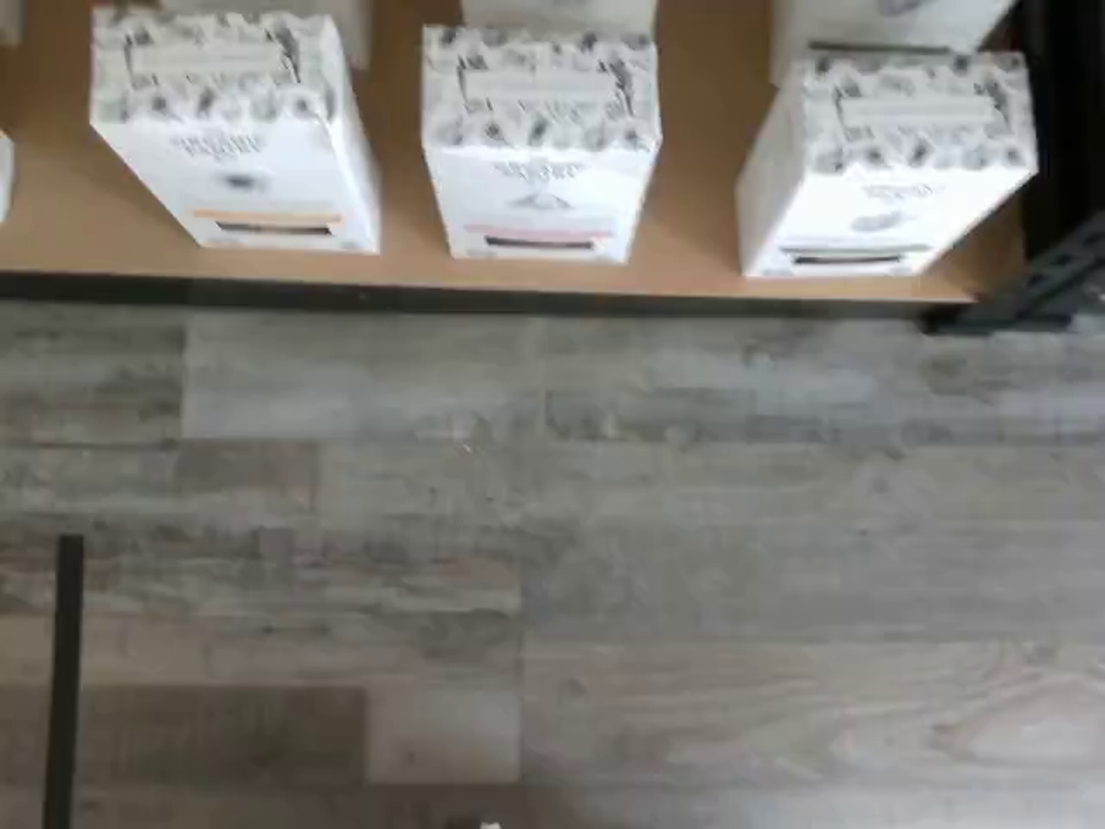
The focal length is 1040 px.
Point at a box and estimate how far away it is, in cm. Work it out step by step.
Position in the image: (543, 139)
Edges: (423, 142), (657, 148)
Span in the image = √((657 - 423)² + (148 - 142)²) = 234 px
True span ≈ 12.1 cm
Depth = focal length × true span / span in the image = 1040 × 12.1 / 234 = 53.8 cm
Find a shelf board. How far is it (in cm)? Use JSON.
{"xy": [82, 216], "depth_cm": 71.1}
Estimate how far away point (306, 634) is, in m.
0.735
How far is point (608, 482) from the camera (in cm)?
75.9
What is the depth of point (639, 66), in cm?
53.7
